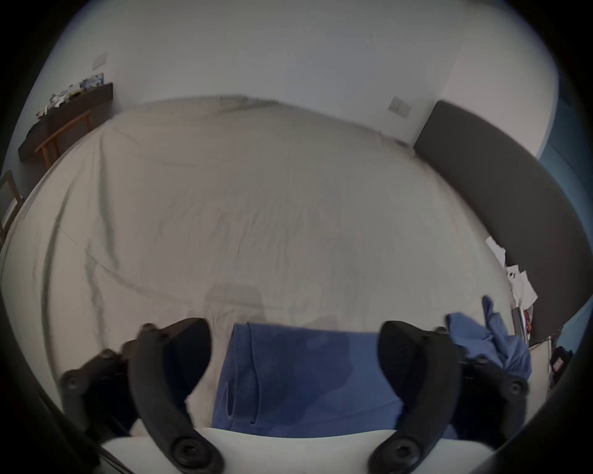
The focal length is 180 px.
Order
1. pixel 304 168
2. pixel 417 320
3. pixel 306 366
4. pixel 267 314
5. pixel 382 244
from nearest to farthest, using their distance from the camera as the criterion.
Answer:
pixel 306 366, pixel 267 314, pixel 417 320, pixel 382 244, pixel 304 168

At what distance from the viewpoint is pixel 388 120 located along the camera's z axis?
922 millimetres

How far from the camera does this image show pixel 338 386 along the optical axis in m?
0.112

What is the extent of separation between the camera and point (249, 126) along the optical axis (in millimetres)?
431

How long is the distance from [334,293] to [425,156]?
1301mm

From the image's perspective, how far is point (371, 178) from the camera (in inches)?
15.07

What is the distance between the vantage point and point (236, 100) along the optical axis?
2.276ft

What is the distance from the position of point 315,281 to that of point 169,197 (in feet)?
0.713

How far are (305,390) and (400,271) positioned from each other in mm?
189

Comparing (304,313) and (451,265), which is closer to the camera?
(304,313)

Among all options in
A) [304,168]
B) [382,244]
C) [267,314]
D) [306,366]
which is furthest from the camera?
[304,168]

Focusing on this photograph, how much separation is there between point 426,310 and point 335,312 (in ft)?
0.458

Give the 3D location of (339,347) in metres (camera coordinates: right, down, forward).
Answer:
(0.039, 0.099, 0.135)

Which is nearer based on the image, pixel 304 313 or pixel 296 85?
pixel 304 313

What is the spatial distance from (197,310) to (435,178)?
99.6 centimetres

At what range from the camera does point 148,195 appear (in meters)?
0.188

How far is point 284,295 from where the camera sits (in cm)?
15.7

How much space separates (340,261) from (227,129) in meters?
0.435

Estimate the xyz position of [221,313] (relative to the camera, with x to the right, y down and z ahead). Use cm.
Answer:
(-6.3, 6.4, 13.1)

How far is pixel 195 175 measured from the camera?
23.7 cm

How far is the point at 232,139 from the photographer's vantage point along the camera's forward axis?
0.347 meters

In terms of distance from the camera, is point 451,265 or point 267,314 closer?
point 267,314

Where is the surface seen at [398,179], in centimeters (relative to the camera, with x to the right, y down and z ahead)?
(30.0, -17.3, 44.8)
